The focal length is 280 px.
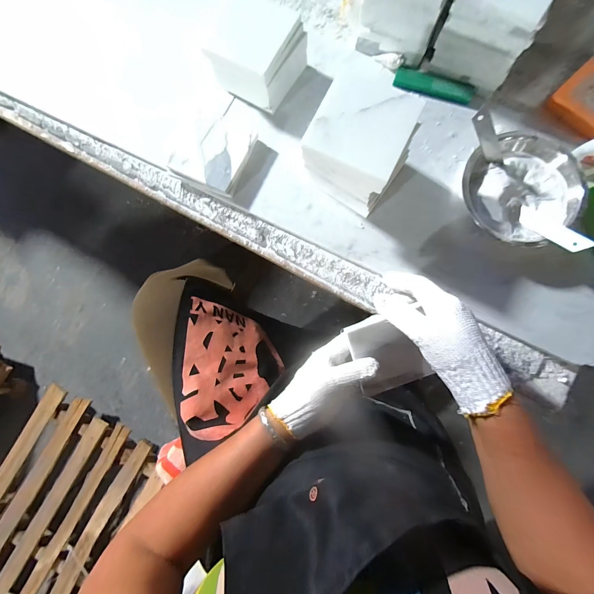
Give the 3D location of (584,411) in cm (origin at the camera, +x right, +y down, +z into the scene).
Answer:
(103.9, 41.2, 101.6)

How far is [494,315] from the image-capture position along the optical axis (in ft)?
1.227

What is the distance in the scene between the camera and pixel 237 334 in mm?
479

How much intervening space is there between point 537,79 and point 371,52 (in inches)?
9.81

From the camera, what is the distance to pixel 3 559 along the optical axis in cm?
100.4

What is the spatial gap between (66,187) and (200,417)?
1.344 m

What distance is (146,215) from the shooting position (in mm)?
1237

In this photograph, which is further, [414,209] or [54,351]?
[54,351]

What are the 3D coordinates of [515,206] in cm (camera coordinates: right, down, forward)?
(28.4, -11.7, 36.4)

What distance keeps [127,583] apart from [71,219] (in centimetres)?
141.0

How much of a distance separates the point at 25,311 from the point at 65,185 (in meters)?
0.573

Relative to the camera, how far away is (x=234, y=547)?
21.0 centimetres

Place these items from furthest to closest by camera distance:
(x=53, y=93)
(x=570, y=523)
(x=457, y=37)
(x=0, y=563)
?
(x=0, y=563) → (x=53, y=93) → (x=457, y=37) → (x=570, y=523)

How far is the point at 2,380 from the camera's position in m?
1.085

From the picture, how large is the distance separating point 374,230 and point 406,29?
26.6cm

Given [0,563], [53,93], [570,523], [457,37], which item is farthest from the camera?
[0,563]

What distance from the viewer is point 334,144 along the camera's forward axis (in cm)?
29.8

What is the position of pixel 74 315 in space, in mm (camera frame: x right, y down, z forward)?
(-974, 81, 1233)

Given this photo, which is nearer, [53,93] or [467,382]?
[467,382]

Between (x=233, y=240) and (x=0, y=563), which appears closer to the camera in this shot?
(x=233, y=240)

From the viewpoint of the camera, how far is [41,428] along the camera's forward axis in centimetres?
106.8

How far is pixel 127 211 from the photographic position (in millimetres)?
1247

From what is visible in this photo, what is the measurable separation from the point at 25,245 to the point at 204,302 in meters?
1.311
